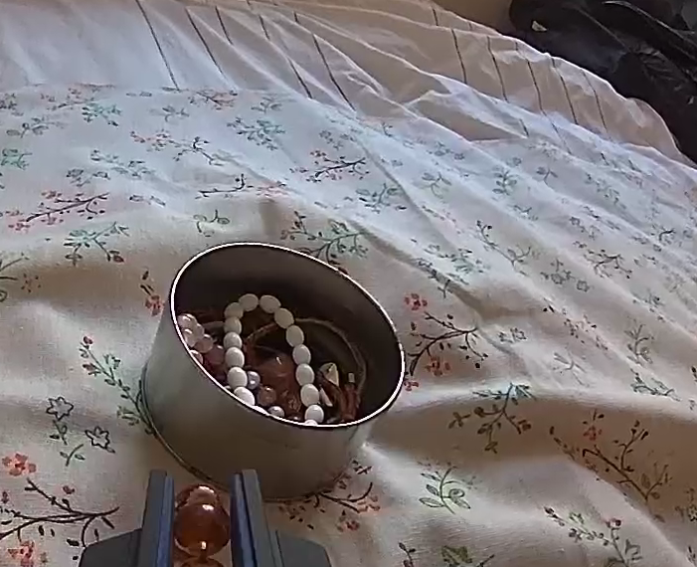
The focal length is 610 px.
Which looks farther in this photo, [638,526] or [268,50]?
[268,50]

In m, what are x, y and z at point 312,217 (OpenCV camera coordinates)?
(-0.019, -0.037, 0.339)

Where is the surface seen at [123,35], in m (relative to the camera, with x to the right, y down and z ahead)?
(-0.230, -0.278, 0.601)

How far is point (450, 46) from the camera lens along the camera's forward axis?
795 mm

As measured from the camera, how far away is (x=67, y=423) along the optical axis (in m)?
0.200

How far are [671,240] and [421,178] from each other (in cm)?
31.4

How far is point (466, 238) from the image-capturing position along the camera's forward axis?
1.281 ft

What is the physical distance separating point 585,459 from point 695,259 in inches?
15.66

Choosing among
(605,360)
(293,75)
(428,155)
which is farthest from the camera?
(293,75)

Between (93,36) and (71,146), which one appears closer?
(71,146)

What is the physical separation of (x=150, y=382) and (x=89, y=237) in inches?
3.45

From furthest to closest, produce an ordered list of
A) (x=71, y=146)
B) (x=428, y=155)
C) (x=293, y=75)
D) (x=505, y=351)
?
(x=293, y=75) > (x=428, y=155) > (x=71, y=146) > (x=505, y=351)

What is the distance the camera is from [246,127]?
1.603ft

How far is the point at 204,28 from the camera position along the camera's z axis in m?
0.647

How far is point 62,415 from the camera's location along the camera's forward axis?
0.200 m

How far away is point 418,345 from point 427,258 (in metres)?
0.061

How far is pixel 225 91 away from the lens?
0.542m

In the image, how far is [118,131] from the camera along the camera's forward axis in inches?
16.47

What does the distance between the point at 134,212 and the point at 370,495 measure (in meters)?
0.186

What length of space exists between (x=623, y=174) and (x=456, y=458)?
1.811 feet

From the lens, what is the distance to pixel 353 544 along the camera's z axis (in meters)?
0.215

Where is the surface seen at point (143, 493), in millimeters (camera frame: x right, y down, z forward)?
(-70, 74, 196)
